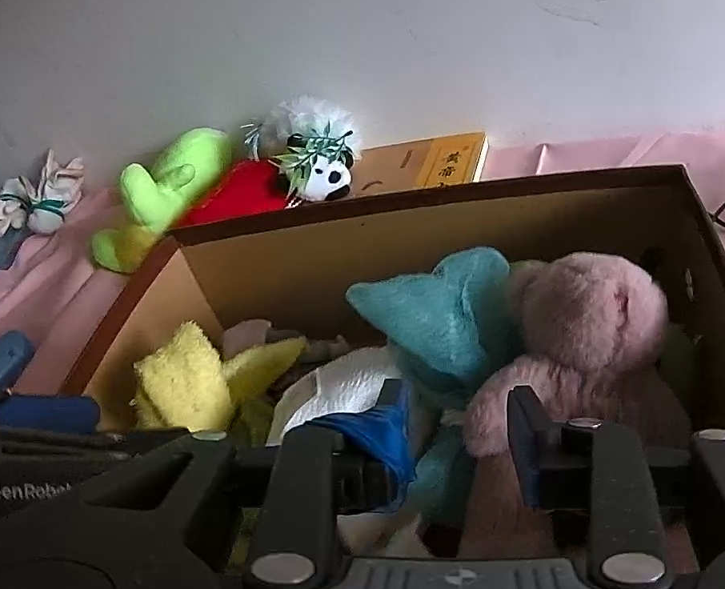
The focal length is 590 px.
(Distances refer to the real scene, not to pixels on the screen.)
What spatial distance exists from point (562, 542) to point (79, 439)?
0.180 m

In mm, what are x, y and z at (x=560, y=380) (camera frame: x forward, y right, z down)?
(224, 77, 35)

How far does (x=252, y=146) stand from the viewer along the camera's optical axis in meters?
0.598

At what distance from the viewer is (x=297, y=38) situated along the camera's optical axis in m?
0.569

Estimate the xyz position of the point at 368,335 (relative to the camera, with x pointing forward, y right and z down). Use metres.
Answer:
(0.396, 0.004, 0.027)

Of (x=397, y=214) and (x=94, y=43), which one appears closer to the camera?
(x=397, y=214)

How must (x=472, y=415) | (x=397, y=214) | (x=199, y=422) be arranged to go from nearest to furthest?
(x=472, y=415)
(x=199, y=422)
(x=397, y=214)

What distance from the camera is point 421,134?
60.2 centimetres

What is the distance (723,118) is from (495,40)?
238mm

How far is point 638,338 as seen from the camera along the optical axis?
8.37 inches

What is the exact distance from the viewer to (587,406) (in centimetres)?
21.6

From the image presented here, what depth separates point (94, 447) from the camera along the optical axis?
18.0 cm

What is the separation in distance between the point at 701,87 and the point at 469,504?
0.460 metres

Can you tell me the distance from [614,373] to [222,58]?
0.549 meters

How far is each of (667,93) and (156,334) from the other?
19.11 inches

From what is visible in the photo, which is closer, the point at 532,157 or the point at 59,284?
the point at 532,157

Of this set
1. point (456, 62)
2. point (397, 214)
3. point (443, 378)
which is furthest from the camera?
point (456, 62)

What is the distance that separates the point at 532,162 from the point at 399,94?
15.2 cm

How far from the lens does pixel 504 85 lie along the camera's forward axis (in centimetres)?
53.8

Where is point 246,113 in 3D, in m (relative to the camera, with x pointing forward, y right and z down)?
(0.647, -0.135, -0.201)

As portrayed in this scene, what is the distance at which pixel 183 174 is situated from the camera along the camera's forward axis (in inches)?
23.16

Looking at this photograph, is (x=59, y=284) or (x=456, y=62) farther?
(x=59, y=284)

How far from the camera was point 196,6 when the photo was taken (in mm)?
576
